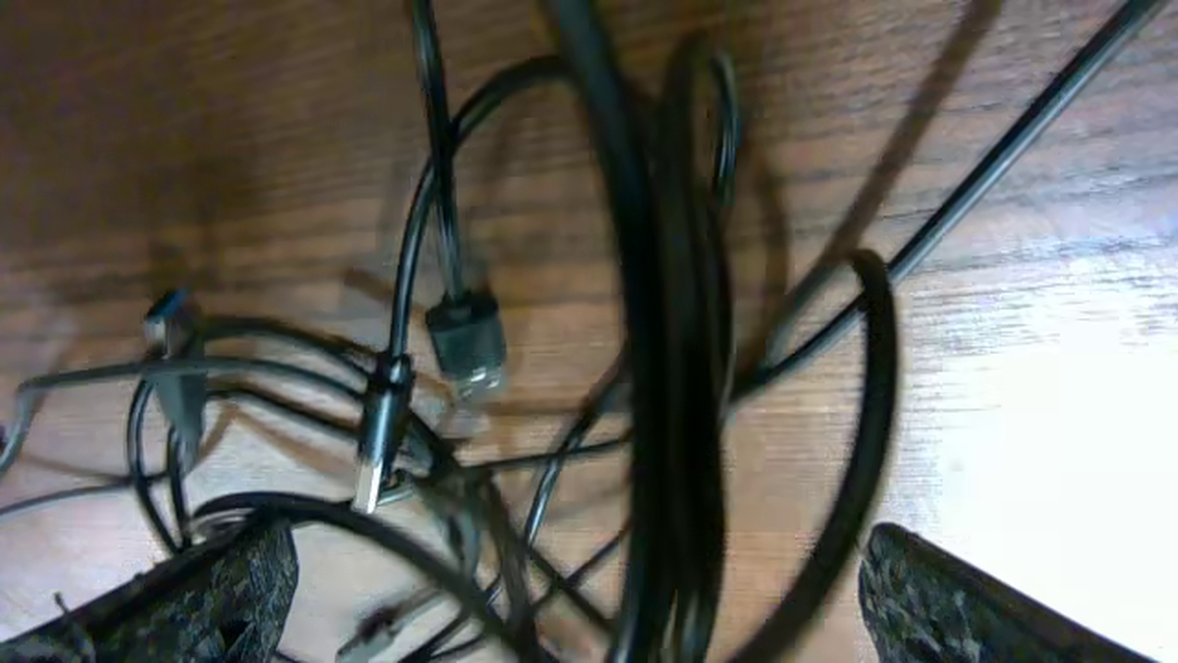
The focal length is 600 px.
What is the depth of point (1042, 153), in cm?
9.2
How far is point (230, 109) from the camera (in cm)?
12.8
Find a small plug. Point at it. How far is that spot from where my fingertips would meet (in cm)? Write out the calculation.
Where the fingertips would meet: at (582, 548), depth ≈ 9.5 cm
Small plug: at (464, 323), depth ≈ 12.7 cm
Forward = object depth - fingertip depth = 12.7 - 9.5 = 3.2 cm
Right of the fingertips ≈ -2.5 cm
Down from the fingertips ≈ -3.6 cm
Distance = √(forward² + right² + down²) = √(3.2² + (-2.5)² + (-3.6)²) = 5.4 cm
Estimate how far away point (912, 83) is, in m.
0.093
